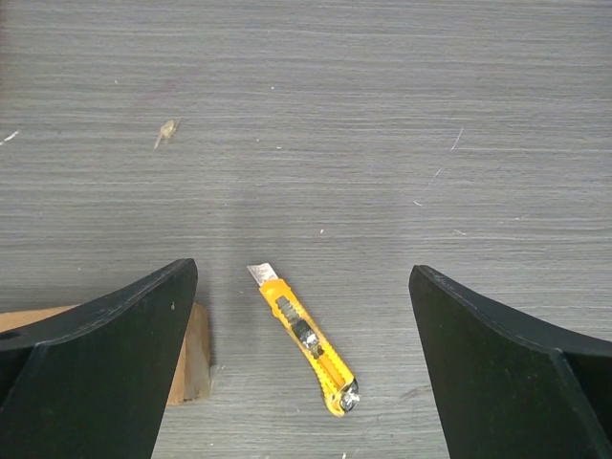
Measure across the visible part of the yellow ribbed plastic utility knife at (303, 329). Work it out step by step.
Real span ≈ 14.3 cm
Edges: (265, 263), (350, 409)
Apparent span = √((350 − 265)² + (409 − 263)²) = 169 px
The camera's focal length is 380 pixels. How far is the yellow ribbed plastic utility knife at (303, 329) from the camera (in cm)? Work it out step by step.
Distance = focal length × real span ÷ apparent span = 380 × 14.3 ÷ 169 = 32.2 cm
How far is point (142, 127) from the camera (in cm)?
35.9
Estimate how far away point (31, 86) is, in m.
0.361
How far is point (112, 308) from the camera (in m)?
0.094
